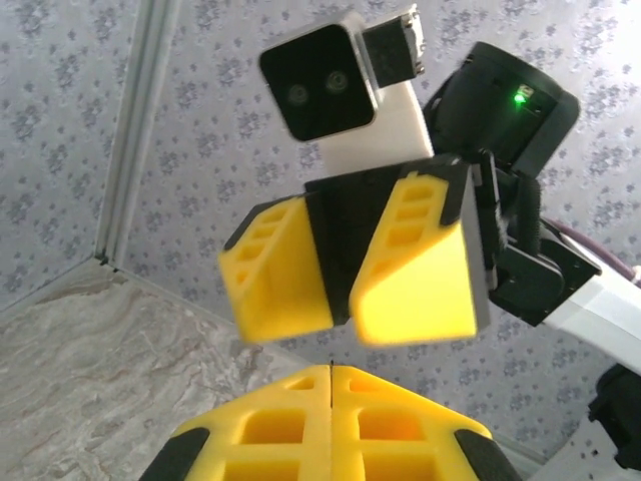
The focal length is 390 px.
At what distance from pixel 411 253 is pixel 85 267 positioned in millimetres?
800

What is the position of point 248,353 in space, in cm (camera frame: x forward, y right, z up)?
(72.5, -14.1, -20.7)

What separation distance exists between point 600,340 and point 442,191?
230mm

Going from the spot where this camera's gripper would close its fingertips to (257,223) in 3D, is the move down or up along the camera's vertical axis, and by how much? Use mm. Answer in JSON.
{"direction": "up", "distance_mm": 42}

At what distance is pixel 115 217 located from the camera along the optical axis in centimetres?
76.3

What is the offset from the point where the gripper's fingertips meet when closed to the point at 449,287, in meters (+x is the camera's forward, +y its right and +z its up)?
(0.014, 0.032, 0.023)

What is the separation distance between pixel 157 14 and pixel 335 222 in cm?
59.5

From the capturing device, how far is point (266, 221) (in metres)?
0.157

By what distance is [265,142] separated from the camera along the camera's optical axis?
668mm

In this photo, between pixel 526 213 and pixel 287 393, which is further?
pixel 526 213

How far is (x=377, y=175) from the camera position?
0.552ft

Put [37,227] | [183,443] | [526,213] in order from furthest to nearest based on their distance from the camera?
[37,227]
[526,213]
[183,443]

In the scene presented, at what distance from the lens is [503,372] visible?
760 mm

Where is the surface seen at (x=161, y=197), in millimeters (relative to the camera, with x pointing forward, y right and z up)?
(750, -313, 83)

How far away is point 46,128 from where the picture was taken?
526 millimetres

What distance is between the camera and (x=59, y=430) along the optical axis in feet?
1.612

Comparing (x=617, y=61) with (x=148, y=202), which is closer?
(x=617, y=61)

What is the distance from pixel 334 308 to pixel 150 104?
2.081 feet

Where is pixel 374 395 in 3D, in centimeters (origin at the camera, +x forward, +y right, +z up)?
(7.5, 0.9, -3.0)

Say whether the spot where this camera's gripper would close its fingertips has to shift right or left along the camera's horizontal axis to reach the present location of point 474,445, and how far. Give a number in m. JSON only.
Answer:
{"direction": "right", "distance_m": 0.021}

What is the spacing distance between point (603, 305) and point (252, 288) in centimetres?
25.3

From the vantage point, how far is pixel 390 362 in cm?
80.3

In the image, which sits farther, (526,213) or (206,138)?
(206,138)

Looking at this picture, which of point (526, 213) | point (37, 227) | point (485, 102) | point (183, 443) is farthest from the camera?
point (37, 227)

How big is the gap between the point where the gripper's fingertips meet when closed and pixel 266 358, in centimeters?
67.5

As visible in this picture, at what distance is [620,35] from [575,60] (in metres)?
0.055

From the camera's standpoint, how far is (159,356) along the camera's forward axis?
64.0 centimetres
